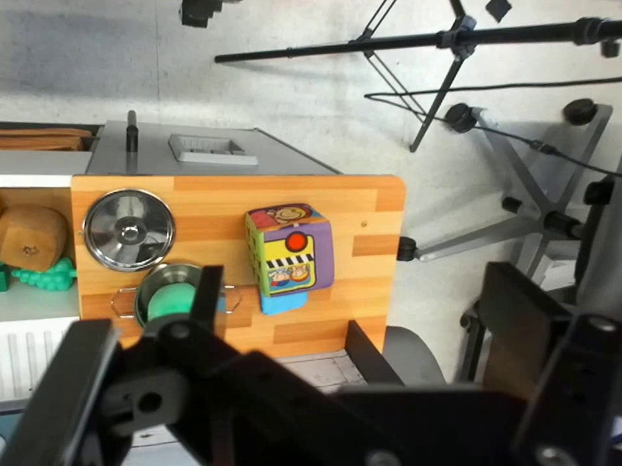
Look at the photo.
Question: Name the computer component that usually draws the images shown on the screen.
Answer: The graphics card (GPU)

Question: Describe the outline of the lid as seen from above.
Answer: Round

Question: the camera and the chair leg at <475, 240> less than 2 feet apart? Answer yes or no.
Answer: no

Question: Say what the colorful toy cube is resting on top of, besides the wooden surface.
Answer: The colorful toy cube is resting on a blue object.

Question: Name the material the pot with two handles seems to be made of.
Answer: Shiny metal

